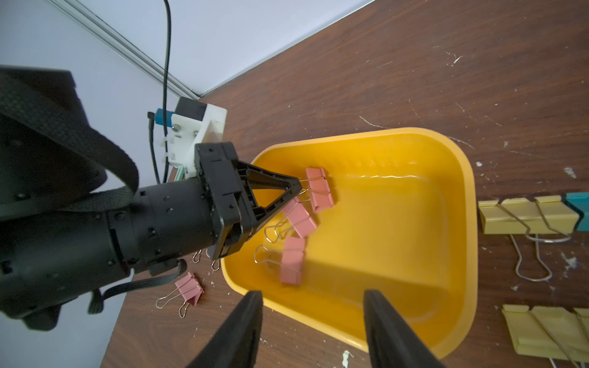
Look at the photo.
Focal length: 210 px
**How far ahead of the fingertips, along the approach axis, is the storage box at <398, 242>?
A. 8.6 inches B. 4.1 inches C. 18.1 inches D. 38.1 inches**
B.

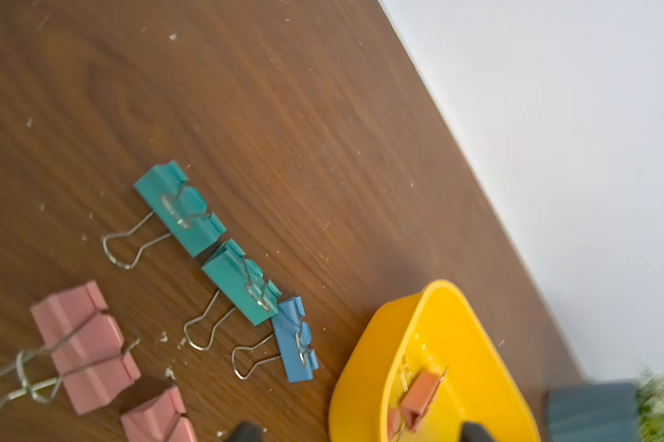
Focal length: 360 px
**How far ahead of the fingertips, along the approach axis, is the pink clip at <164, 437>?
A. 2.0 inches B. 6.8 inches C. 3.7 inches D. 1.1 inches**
A.

